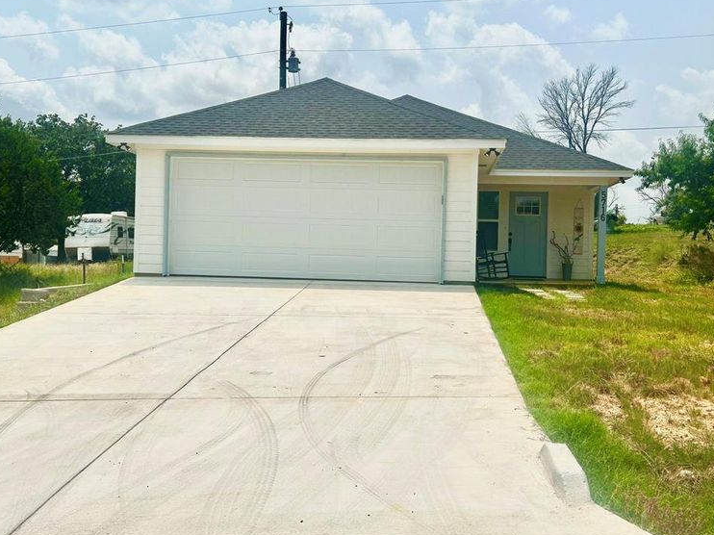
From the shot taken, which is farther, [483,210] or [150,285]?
[483,210]

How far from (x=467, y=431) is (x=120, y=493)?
2286 mm

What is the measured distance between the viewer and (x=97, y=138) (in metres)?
39.2

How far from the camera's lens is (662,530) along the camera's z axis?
3.53m

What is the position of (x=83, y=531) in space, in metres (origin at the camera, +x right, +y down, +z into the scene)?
(-1.35, 1.30, 3.47)

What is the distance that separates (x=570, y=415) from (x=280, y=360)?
2.94 m

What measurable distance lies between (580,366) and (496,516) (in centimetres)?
307

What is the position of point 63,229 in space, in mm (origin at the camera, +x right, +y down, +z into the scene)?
(-9235, -1198, 22148)

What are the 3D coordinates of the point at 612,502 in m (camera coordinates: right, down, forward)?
(1.36, 1.25, 3.78)

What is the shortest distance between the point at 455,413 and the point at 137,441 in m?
2.27

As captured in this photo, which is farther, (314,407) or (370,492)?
(314,407)

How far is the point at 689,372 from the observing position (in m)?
6.35

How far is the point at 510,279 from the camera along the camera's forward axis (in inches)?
660

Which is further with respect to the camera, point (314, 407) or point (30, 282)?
point (30, 282)

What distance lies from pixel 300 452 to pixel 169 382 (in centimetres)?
207

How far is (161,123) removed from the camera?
13.0 meters

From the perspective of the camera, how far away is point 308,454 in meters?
4.44

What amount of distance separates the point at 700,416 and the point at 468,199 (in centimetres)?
780

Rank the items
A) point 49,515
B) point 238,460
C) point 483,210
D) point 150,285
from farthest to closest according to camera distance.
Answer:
point 483,210
point 150,285
point 238,460
point 49,515

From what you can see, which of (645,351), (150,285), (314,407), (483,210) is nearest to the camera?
(314,407)

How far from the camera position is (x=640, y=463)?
4298 millimetres

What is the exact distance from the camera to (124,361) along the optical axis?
6.83m

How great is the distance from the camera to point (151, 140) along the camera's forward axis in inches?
498
